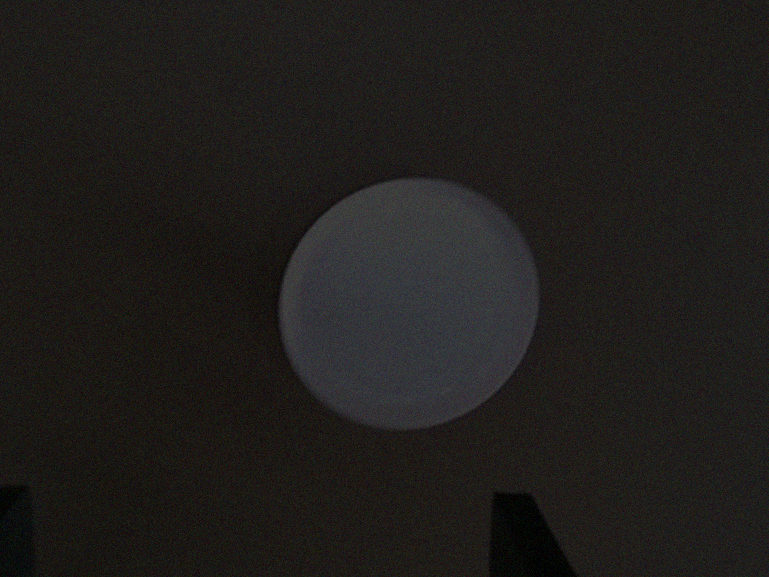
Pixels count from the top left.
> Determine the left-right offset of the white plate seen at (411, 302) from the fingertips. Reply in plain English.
Maybe 3.2 inches to the right.
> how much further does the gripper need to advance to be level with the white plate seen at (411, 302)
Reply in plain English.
15.9 inches from the fingertips.
